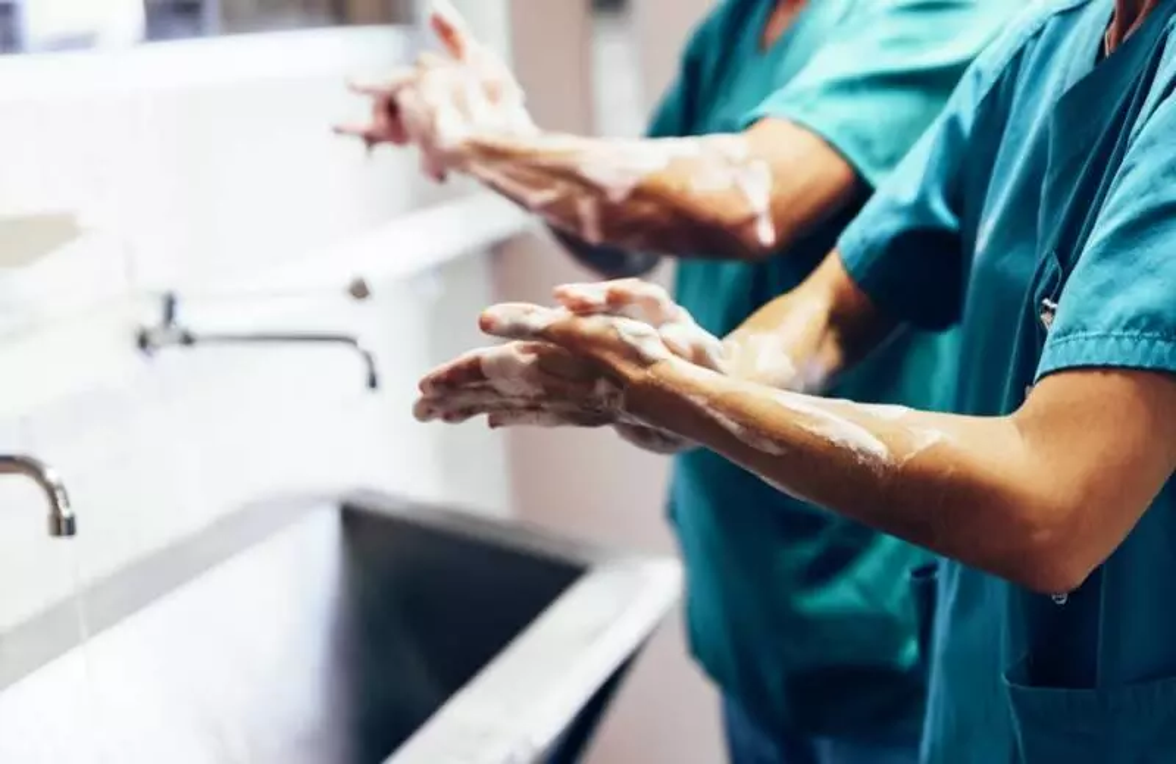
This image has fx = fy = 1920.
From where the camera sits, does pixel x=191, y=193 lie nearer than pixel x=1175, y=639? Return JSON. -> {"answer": false}
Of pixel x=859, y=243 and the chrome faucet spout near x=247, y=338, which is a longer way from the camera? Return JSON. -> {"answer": "chrome faucet spout near x=247, y=338"}
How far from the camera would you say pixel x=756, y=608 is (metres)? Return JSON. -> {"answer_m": 1.59}
